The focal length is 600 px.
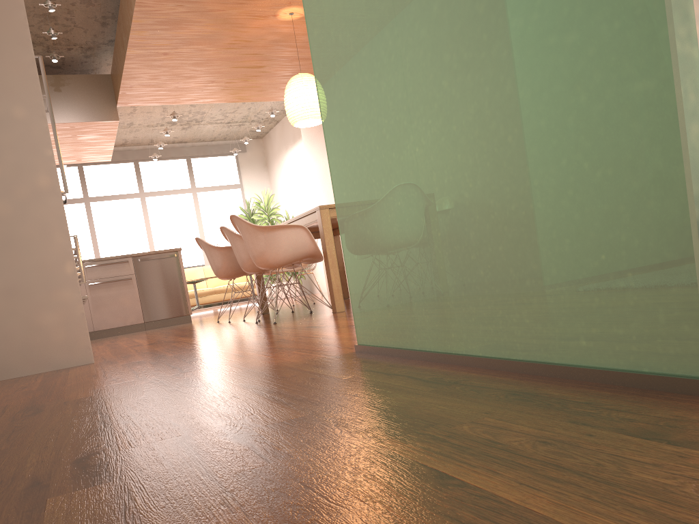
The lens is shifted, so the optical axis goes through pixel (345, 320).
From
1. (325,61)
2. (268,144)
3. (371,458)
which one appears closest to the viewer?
(371,458)

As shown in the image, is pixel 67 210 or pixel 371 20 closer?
pixel 371 20

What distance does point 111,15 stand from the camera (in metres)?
6.44

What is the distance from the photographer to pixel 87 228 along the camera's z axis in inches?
451

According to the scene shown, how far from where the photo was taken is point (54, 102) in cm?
725

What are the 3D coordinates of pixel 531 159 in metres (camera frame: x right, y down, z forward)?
(0.38, -0.33, 1.21)

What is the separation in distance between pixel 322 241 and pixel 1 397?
100 inches

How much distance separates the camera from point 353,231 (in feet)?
6.61

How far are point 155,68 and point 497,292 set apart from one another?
6.26m

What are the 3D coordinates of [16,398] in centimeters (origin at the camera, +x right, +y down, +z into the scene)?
(-131, 31, 240)

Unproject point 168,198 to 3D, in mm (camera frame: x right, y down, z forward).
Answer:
(-3521, -2447, 12049)

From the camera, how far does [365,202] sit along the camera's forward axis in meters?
1.90

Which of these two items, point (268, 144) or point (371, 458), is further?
point (268, 144)

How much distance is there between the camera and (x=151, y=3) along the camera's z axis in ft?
16.7

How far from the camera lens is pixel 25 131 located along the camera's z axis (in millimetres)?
3395

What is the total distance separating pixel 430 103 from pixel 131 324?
609 cm

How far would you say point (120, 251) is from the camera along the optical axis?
1169cm

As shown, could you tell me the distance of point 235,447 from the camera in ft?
3.63

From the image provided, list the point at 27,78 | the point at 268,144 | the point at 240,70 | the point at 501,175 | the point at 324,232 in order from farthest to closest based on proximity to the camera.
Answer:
the point at 268,144, the point at 240,70, the point at 324,232, the point at 27,78, the point at 501,175

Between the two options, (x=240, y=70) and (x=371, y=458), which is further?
(x=240, y=70)

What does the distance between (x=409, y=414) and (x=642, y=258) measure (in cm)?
49

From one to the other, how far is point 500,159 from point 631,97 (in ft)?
1.12

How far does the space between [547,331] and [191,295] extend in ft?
31.7
